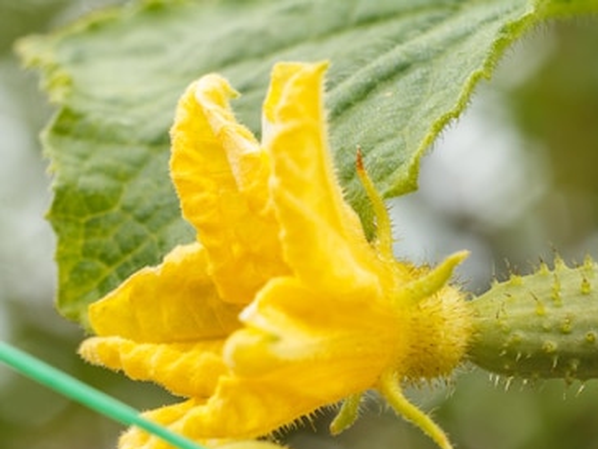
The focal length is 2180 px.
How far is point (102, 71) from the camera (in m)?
0.269
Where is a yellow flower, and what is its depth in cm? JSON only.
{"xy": [267, 292], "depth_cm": 18.7}
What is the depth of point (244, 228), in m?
0.194
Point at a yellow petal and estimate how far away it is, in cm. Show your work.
Location: (225, 190)
Opposite edges: (197, 81), (251, 299)
Span in the image = √((251 - 197)² + (299 - 81)²) = 225 px
True span ≈ 2.0 cm
Depth = focal length × true span / span in the image = 2180 × 2.0 / 225 = 19.4 cm
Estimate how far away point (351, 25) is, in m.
0.253
